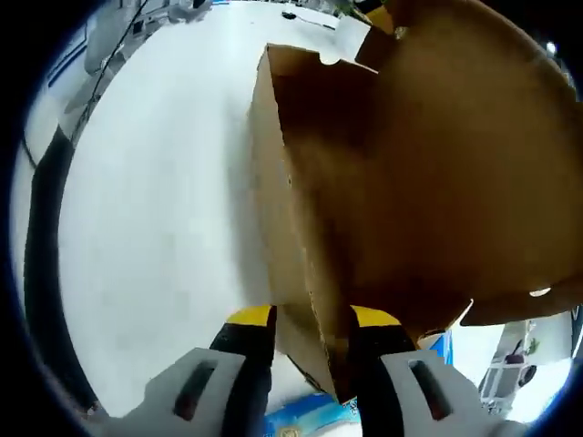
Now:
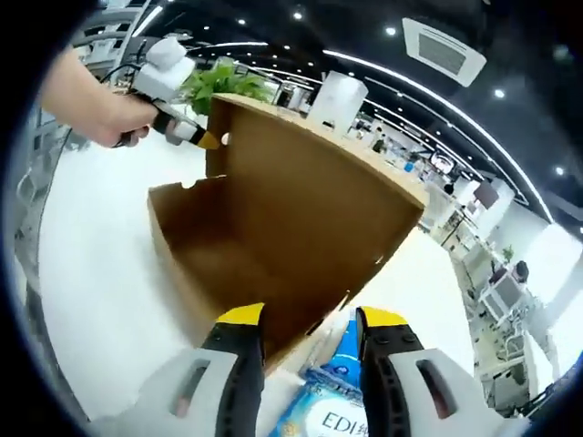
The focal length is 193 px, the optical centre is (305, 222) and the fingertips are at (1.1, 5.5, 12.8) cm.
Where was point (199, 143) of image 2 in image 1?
[367, 13]
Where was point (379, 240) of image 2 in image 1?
[551, 273]
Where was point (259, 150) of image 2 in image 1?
[441, 60]
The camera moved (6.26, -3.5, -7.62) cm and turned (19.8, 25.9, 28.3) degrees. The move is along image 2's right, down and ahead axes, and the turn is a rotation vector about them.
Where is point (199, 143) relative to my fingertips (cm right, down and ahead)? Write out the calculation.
In image 1: (367, 13)
Lens distortion: too large to triangulate
Estimated depth ≈ 22.7 cm
Right of the camera ≈ -15.1 cm
Down from the camera ≈ -11.2 cm
From the fingertips = (right, down, depth) - fingertips = (-15.1, -11.2, 22.7) - (1.1, 5.5, 12.8) = (-16.2, -16.7, 9.9) cm
Between the fingers? no
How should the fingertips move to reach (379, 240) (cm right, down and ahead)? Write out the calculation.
In image 1: (551, 273)
Lens distortion: too large to triangulate
Estimated depth ≈ 17.1 cm
Right of the camera ≈ 6.9 cm
Down from the camera ≈ 1.8 cm
From the fingertips = (right, down, depth) - fingertips = (6.9, 1.8, 17.1) - (1.1, 5.5, 12.8) = (5.8, -3.7, 4.3) cm
Between the fingers? no
